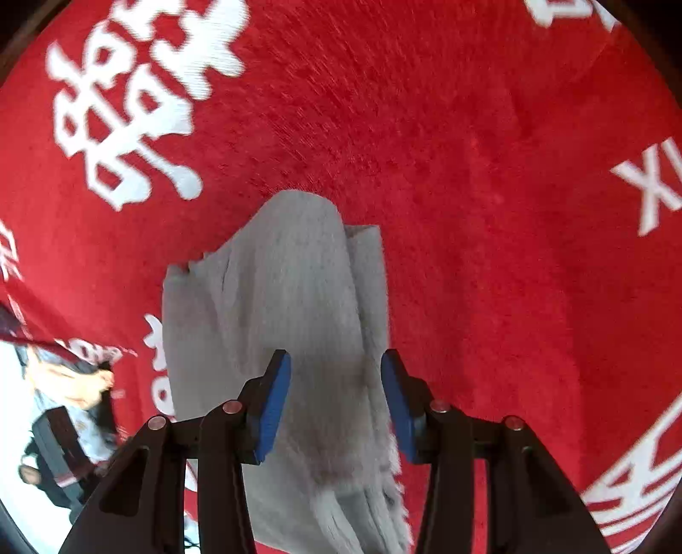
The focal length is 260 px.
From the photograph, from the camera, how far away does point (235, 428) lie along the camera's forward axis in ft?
0.23

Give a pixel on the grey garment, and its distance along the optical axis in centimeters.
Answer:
[294, 324], 13.6 centimeters

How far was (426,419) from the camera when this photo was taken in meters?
0.07

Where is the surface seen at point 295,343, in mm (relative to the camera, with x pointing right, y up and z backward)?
(-21, -28, -133)

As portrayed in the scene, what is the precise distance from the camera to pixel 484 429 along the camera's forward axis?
2.74 inches

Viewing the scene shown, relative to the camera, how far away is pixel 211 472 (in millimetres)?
51

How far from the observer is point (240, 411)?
0.252 ft

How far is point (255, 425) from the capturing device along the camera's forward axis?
0.07 meters

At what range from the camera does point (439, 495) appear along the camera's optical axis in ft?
0.15

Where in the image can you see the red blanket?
(490, 213)

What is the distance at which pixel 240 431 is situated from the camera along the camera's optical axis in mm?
71

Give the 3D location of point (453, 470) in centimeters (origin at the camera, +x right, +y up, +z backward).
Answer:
(3.1, -4.7, -5.1)
